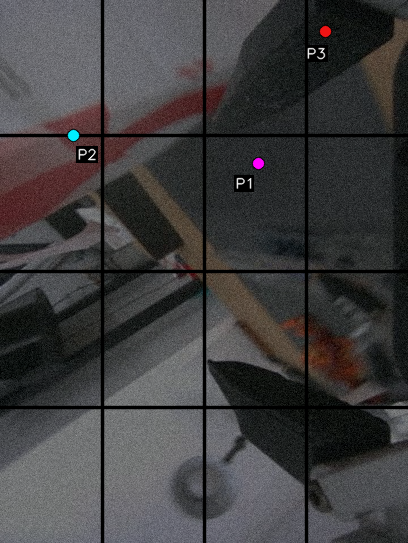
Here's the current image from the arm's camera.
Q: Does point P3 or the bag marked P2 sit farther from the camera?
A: The bag marked P2
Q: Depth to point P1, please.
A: 13.0 inches
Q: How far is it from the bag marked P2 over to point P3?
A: 5.2 inches
